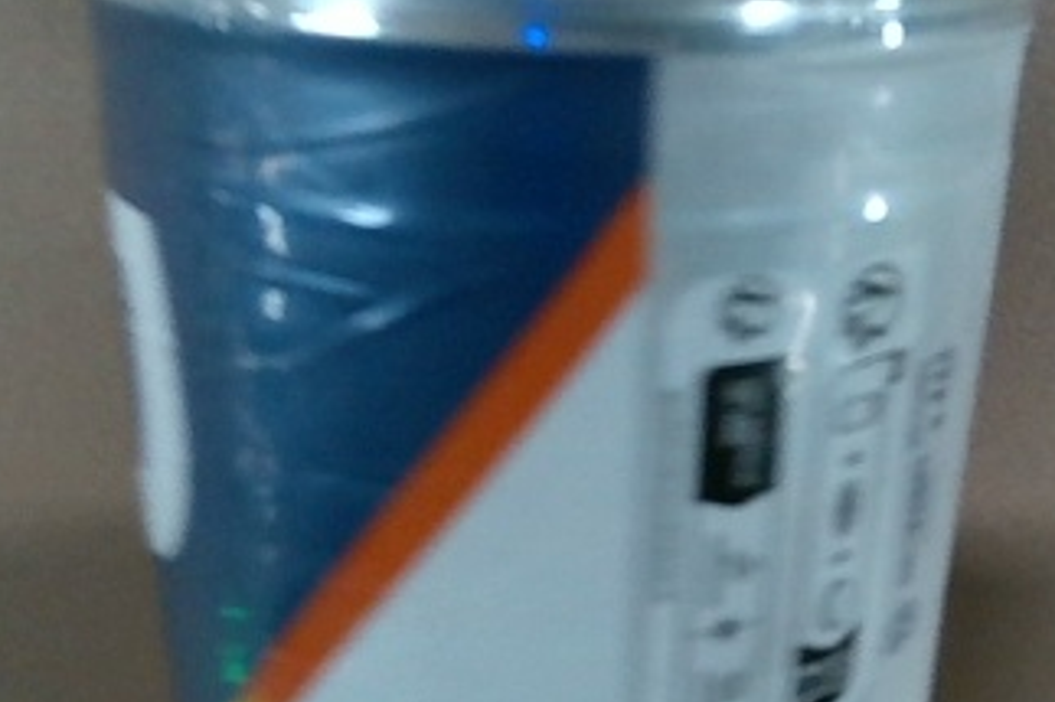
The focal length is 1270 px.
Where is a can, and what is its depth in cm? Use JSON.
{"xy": [566, 514], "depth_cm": 9.6}
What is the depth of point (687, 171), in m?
0.091
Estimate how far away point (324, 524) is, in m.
0.098
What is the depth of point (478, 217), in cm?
8.9
